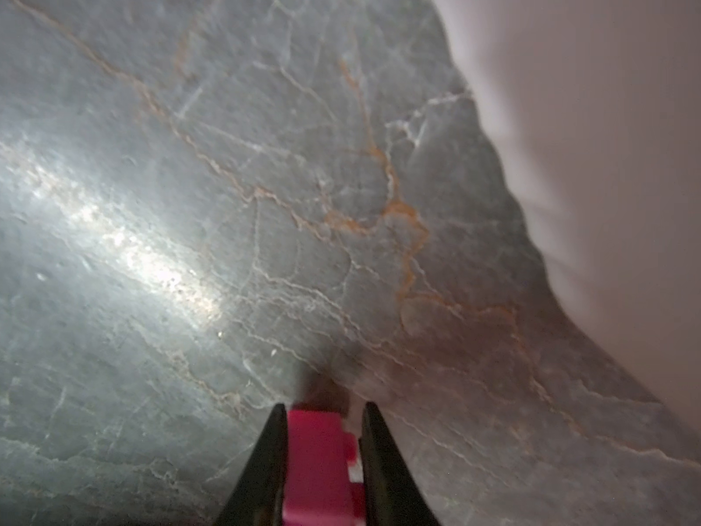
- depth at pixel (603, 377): 119 millimeters
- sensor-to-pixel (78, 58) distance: 61 millimeters
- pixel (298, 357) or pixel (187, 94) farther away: pixel (298, 357)
